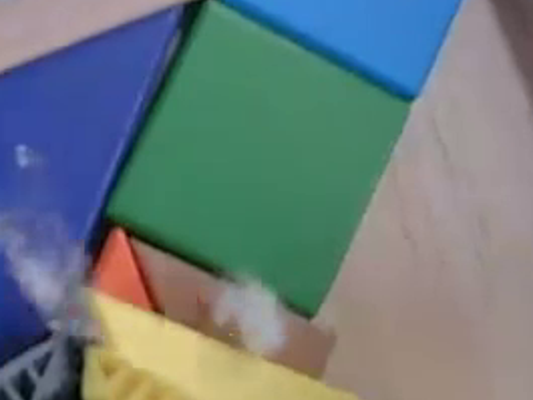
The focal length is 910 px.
From what you can see on screen, is the green square up or down from the light blue triangle at (377,5)?
A. up
B. down
-> B. down
At a 0.6 inches opening, is the green square too wide for the gripper fingers?
A. Yes
B. No
-> A. Yes
Which horizontal direction does the dark blue triangle at (27,145) take toward the light blue triangle at (377,5) in this image, right or left?
A. left
B. right
-> B. right
Toward the light blue triangle at (377,5), does the dark blue triangle at (27,145) need to move up or down in the image?
A. down
B. up
-> B. up
Pick the green square as your reference: is the light blue triangle at (377,5) to the left or to the right in the frame?
A. left
B. right
-> B. right
